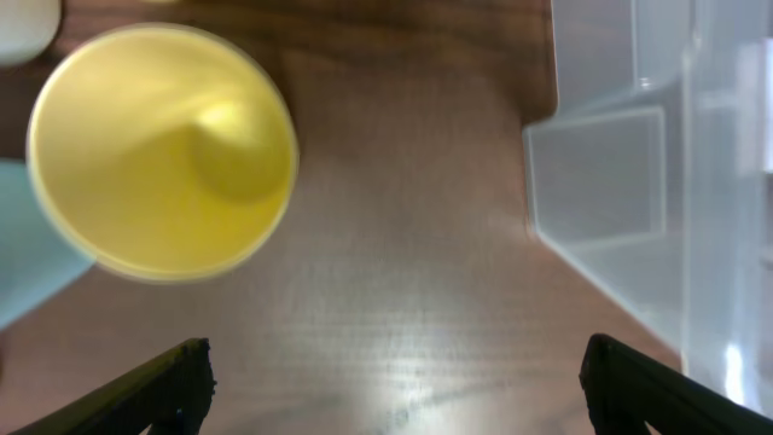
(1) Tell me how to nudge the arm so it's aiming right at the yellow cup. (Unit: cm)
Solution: Left 9.6 centimetres and up 2.6 centimetres.
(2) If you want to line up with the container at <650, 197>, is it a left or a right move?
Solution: Right.
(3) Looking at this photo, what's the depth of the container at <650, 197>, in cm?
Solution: 22.1 centimetres.
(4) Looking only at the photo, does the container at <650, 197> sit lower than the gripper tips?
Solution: No.
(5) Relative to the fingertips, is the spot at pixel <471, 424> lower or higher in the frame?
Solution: Lower.
